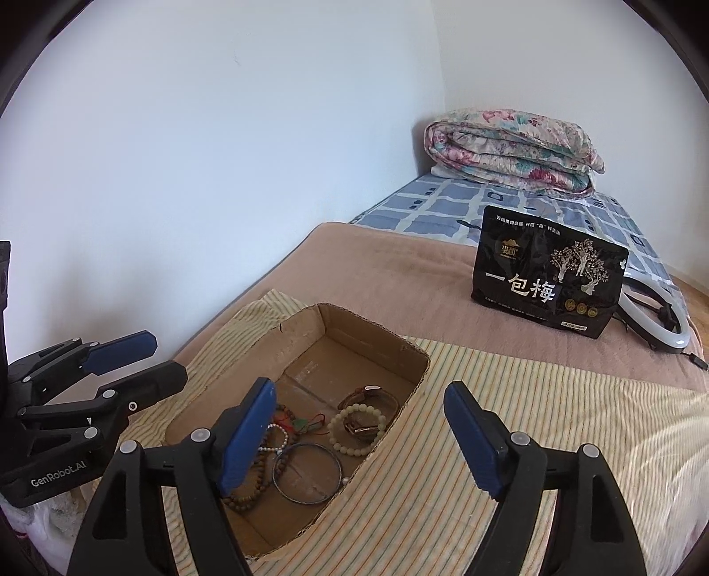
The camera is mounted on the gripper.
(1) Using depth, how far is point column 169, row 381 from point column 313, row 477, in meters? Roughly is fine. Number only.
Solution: 0.18
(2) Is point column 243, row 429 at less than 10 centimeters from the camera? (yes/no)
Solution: yes
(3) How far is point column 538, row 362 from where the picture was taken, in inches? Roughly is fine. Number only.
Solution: 11
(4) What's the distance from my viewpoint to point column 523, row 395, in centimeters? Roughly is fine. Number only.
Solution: 27
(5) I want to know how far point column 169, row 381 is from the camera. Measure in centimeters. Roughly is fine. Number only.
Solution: 12
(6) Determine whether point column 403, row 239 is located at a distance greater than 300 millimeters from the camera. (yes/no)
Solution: yes
